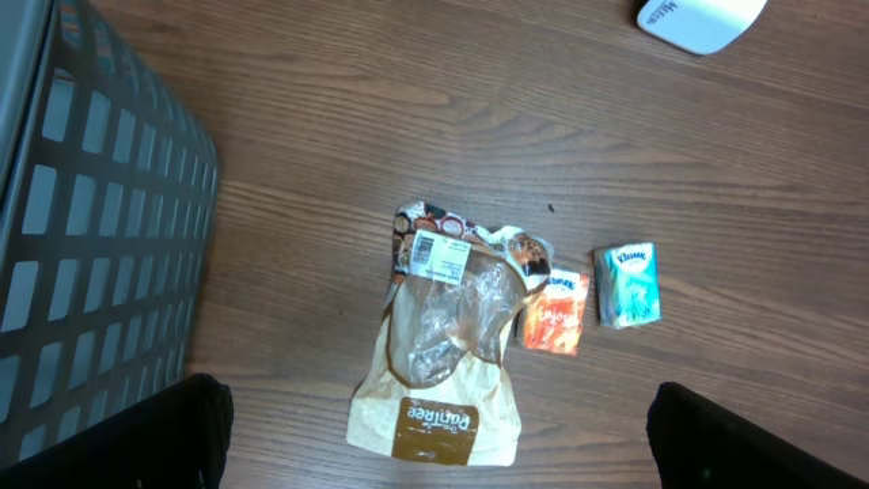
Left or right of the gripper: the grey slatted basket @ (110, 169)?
Should be left.
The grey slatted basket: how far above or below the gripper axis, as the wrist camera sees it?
Just 1.3 centimeters up.
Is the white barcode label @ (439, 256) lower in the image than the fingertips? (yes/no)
No.
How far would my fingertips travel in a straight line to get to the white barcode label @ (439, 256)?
Distance is 28.4 centimeters.
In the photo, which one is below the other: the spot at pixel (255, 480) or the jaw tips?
In the photo, the spot at pixel (255, 480) is below the jaw tips.
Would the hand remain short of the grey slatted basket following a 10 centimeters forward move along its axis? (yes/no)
yes
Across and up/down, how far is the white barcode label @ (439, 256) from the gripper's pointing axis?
Move the gripper 0.2 centimeters right and 10.2 centimeters down.
